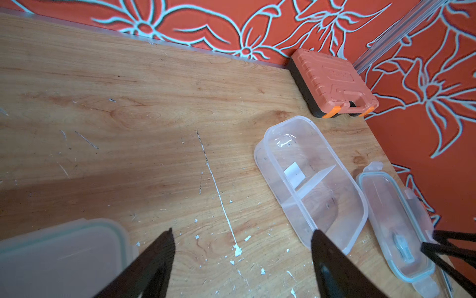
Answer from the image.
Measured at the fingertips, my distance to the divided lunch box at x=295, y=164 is 26.7 centimeters.
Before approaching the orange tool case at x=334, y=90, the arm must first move 24.2 centimeters to the right and 0.9 centimeters up.
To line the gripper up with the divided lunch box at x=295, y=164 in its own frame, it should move 11.0 centimeters to the right and 9.8 centimeters down.
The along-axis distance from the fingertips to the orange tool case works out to 37.9 centimeters.
